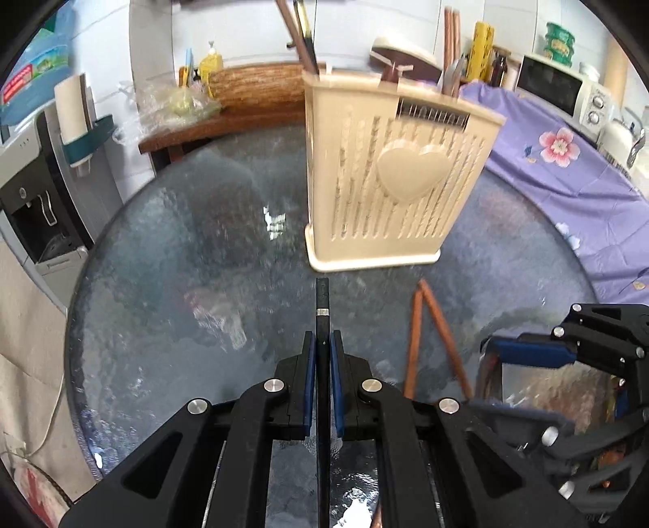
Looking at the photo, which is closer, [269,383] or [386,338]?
[269,383]

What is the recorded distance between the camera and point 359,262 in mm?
223

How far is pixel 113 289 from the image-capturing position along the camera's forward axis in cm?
19.1

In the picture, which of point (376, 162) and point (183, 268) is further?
point (183, 268)

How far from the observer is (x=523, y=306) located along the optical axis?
209mm

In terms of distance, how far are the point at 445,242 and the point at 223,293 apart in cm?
24.0

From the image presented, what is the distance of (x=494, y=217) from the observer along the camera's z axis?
0.31 metres

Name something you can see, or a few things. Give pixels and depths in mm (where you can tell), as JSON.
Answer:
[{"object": "glass table", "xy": [183, 284]}, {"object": "thin black chopstick", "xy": [323, 301], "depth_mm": 127}, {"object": "cream holder", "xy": [394, 183], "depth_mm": 157}]

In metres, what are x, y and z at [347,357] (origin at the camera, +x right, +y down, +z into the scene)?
(0.009, 0.034, 0.097)

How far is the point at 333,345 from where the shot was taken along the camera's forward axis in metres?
0.10

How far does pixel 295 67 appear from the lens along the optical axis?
495 millimetres

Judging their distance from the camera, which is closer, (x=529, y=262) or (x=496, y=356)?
(x=496, y=356)

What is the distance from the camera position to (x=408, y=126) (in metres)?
0.12

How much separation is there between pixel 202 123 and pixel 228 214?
1.604ft

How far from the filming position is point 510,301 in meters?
0.21

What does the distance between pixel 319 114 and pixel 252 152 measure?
1.064 ft

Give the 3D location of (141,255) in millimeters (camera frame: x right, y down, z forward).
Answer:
(-204, -20, 223)

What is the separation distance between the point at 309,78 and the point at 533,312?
301 millimetres
